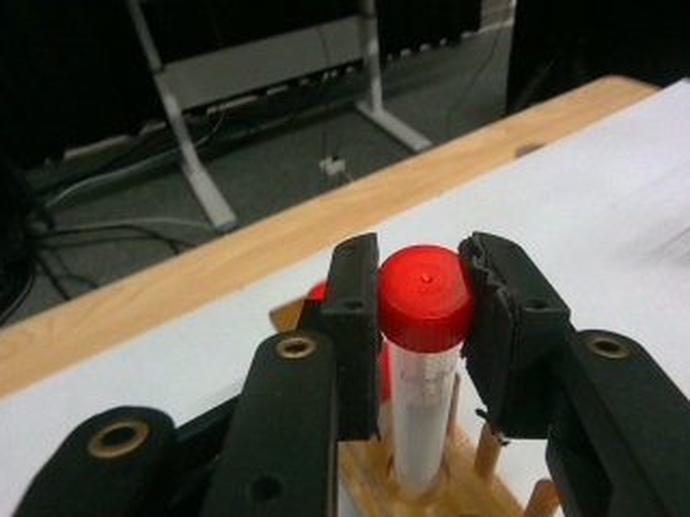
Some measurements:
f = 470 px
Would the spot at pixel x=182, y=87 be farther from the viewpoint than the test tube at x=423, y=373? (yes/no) Yes.
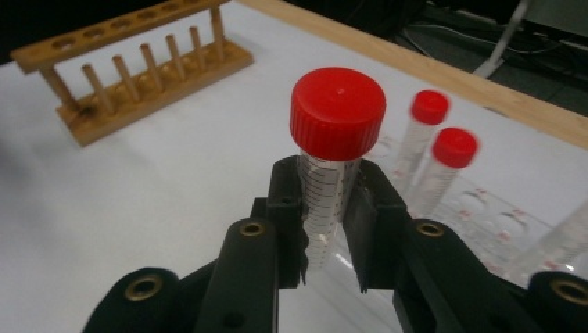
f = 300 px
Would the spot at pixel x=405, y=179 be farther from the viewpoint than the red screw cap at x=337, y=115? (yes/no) Yes.
